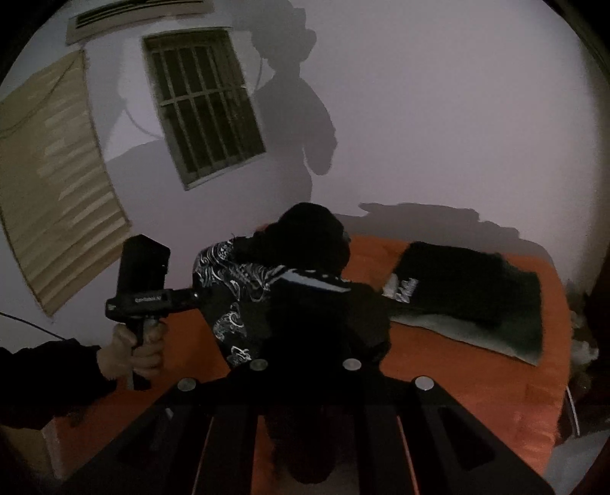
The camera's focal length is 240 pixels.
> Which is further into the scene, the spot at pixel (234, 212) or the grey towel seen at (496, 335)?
Comparing how far the spot at pixel (234, 212) and the grey towel seen at (496, 335) are from the camera, the farther is the spot at pixel (234, 212).
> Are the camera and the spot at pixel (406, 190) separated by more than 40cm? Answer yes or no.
yes
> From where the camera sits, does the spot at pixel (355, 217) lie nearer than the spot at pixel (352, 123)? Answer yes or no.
no
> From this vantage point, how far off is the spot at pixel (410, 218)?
Seen from the camera, the spot at pixel (410, 218) lies at a depth of 84.5cm.
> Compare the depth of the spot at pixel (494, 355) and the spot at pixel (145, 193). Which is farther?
Depth comparison of the spot at pixel (494, 355) and the spot at pixel (145, 193): the farther is the spot at pixel (145, 193).
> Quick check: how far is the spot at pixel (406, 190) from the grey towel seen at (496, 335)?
The real-world distance between the spot at pixel (406, 190) and the grey towel seen at (496, 335) is approximately 60.0cm.
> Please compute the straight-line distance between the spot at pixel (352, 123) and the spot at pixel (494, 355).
Measured point to point, the spot at pixel (352, 123) and the spot at pixel (494, 355) are 84.2cm apart.
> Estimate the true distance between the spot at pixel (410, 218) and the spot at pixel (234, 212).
Between the spot at pixel (410, 218) and the spot at pixel (234, 212), the distance is 86.6cm.
